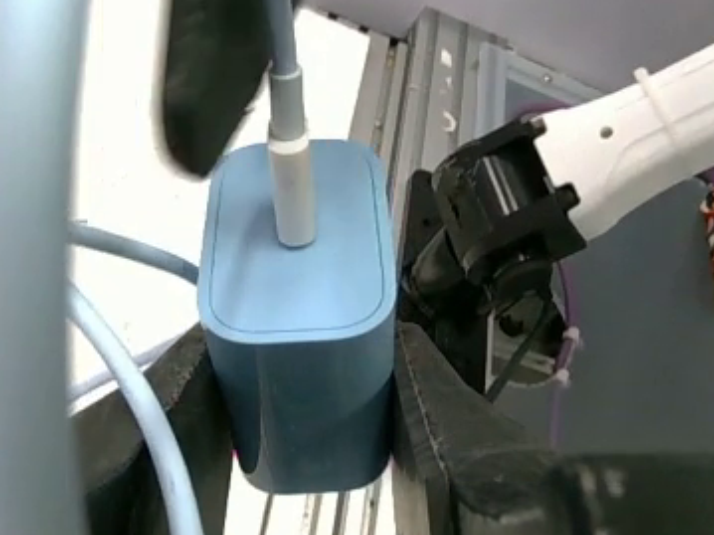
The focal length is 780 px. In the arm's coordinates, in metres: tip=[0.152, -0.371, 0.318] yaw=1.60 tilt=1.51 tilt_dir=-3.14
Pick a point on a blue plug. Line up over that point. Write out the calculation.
Blue plug: at (299, 321)
Spot straight below the gripper: (314, 338)
Gap right in the picture: about -0.016 m
Gap up in the picture: about -0.021 m, ignoring height (the point only appears above the landing spot because of the viewpoint)
Picture right, in the arm's axes = (cos(yaw), sin(yaw)) = (cos(1.60), sin(1.60)) = (-0.029, 1.000)
Picture up, in the arm's axes = (-sin(yaw), cos(yaw)) = (-1.000, -0.029)
Move = gap right * picture right + gap up * picture up = -0.016 * (-0.029, 1.000) + (-0.021) * (-1.000, -0.029) = (0.021, -0.015) m
Target = tip + move = (0.152, -0.371) + (0.021, -0.015) = (0.173, -0.386) m
Length of the move = sqrt(0.021^2 + (-0.015)^2) = 0.026 m
Lined up already (within 0.02 m)? 0.026 >= 0.02, so no
